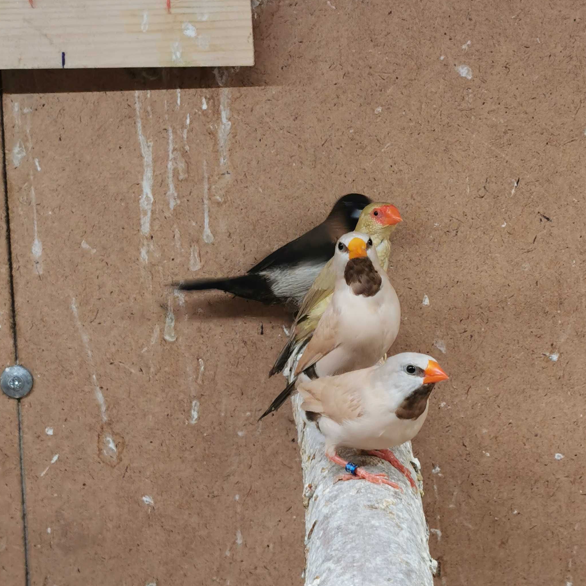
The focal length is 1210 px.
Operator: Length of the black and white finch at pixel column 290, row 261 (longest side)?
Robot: Around 5.3 in
